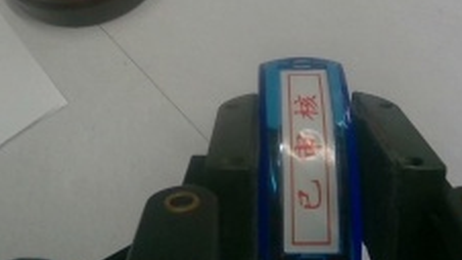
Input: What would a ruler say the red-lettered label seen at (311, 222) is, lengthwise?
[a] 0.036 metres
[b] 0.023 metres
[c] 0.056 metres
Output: a
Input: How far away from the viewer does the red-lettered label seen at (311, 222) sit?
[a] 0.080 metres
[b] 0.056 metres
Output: a
